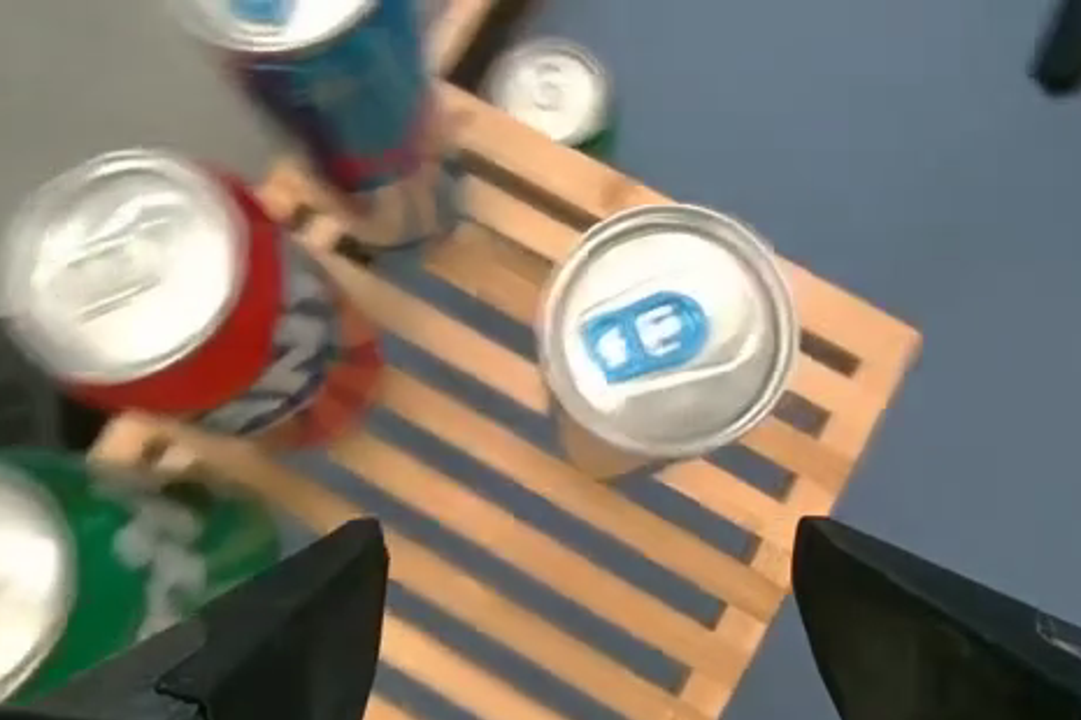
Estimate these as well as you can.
Q1. Do you know how wide the slim blue can is?
[A] 30 mm
[B] 46 mm
[C] 71 mm
A1. B

